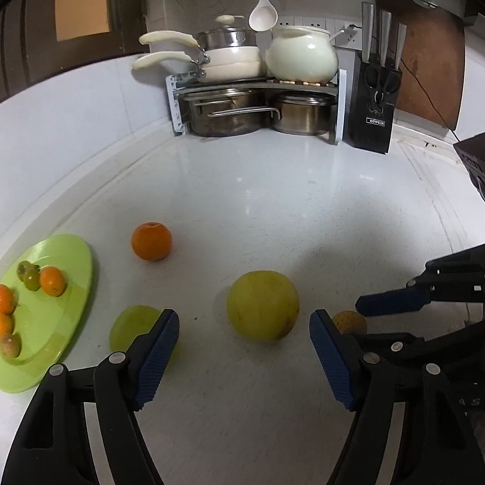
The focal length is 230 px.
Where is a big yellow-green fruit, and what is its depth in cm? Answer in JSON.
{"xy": [262, 300], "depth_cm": 13.8}
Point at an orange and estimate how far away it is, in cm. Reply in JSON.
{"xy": [150, 238], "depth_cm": 20.6}
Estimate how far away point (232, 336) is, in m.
0.168
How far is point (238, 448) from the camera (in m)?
0.109
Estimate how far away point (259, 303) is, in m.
0.138
